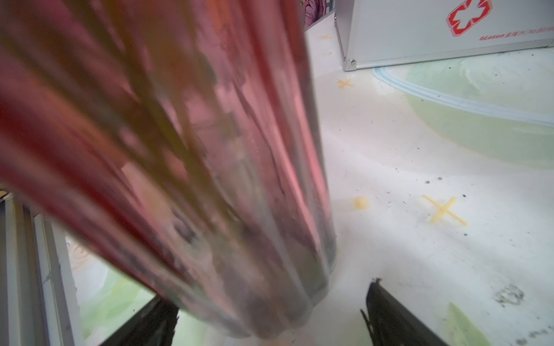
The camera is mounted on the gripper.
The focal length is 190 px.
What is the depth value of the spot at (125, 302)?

approximately 158 millimetres

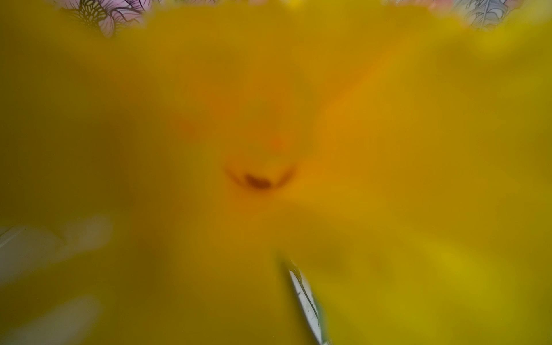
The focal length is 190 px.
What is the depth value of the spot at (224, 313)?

approximately 61 millimetres

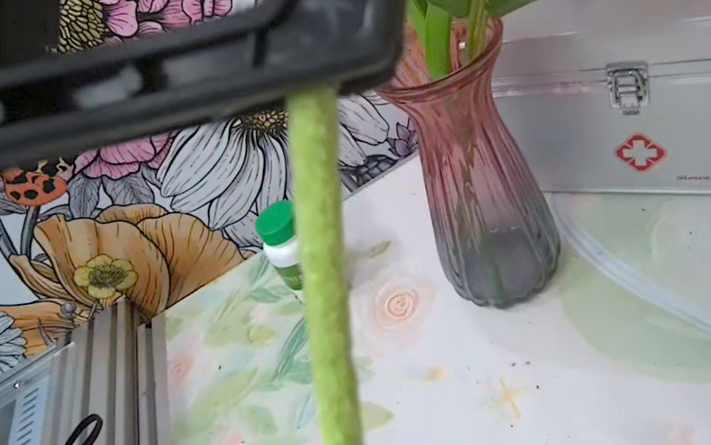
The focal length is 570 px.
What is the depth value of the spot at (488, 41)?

approximately 355 millimetres

